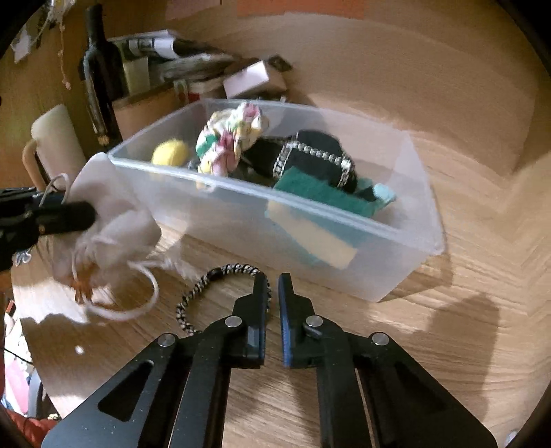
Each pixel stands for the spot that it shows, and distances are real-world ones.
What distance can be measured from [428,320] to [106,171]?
242 millimetres

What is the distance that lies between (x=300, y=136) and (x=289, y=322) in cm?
14.7

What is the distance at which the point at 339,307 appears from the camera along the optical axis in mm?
133

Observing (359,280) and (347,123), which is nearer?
(359,280)

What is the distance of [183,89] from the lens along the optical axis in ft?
0.796

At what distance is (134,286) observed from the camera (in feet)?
0.466

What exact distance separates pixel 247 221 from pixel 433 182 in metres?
0.281

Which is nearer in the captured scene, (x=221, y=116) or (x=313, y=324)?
(x=313, y=324)

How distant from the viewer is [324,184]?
13.2cm

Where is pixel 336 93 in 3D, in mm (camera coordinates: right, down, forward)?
(101, -204, 263)

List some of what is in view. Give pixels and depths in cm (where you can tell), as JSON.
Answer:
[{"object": "cream mug", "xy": [55, 145]}, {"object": "braided bracelet", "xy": [207, 283]}, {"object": "yellow ball", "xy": [170, 153], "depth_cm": 17.1}, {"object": "bin", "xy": [406, 241], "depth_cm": 8.1}, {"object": "floral cloth", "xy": [231, 138], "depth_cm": 14.1}, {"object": "pouch", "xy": [114, 214], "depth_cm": 10.3}]

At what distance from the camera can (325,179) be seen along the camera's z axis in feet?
0.476

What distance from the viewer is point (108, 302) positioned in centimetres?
13.0

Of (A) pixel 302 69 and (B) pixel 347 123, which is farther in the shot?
(A) pixel 302 69

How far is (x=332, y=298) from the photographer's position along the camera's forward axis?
0.138 metres

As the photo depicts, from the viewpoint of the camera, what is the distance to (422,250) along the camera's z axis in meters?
0.079

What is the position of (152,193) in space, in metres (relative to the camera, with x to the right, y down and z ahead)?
(-0.092, -0.027, 0.146)

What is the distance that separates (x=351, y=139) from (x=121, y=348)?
0.281 meters
